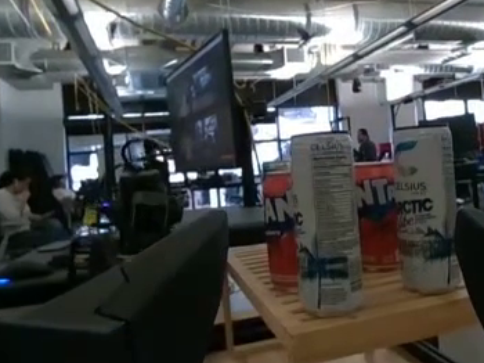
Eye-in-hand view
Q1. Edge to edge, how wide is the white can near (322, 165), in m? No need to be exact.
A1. approximately 0.05 metres

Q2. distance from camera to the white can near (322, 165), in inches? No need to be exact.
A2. approximately 15 inches

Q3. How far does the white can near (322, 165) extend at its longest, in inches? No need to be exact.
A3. approximately 6 inches

